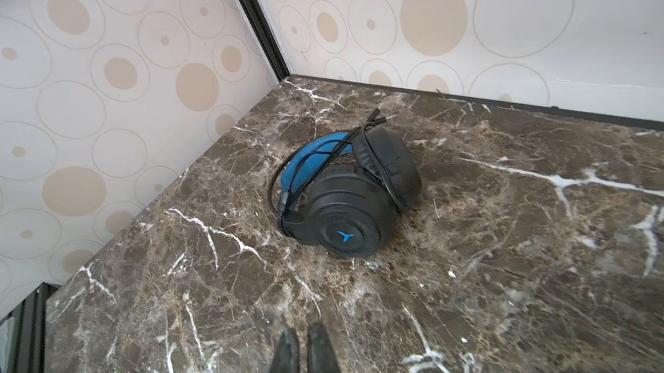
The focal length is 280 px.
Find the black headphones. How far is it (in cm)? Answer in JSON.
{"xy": [360, 196], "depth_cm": 26.8}
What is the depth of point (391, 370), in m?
0.249
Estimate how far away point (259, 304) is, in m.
0.345
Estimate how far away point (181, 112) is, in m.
0.664
